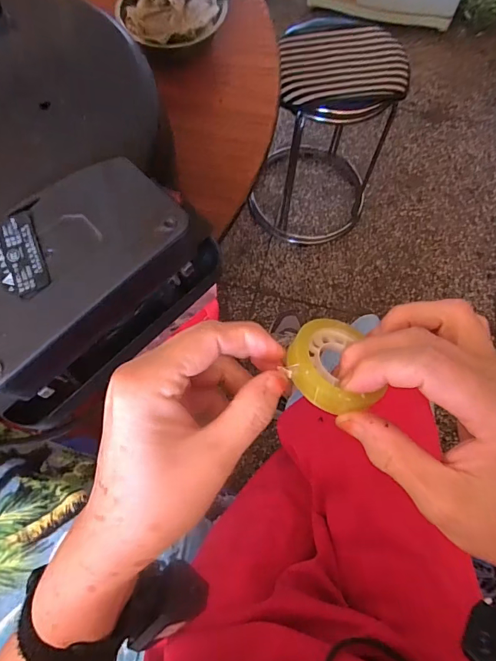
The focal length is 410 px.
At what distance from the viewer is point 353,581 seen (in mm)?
440

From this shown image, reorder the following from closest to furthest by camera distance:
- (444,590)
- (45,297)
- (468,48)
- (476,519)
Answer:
(476,519), (45,297), (444,590), (468,48)

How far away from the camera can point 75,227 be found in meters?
0.271

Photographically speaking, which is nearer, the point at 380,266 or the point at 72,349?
the point at 72,349

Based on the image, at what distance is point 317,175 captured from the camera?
4.478 ft

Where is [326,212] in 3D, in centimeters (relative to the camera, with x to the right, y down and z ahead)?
(25.0, -37.8, 132.7)

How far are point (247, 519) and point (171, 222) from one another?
15.96 inches

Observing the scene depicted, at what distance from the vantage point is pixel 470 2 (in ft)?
4.799

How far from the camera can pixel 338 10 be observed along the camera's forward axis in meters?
1.537

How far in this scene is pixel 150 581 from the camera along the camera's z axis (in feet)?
0.870

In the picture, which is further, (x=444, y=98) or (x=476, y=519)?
(x=444, y=98)

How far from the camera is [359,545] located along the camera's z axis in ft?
1.470

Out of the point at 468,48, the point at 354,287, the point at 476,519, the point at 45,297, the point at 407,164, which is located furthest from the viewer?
the point at 468,48

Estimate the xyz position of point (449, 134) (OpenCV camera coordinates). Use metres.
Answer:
(0.698, -0.678, 1.436)

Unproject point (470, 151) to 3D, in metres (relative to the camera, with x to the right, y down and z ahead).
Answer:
(0.762, -0.613, 1.418)

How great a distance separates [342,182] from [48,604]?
136.5 cm

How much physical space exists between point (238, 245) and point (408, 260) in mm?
524

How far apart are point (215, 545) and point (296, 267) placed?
2.939 feet

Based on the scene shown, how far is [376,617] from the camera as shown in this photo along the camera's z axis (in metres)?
0.422

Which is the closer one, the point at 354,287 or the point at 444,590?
the point at 444,590

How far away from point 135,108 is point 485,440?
32.2cm

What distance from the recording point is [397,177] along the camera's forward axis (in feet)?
4.531

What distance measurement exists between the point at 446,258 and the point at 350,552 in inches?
42.02
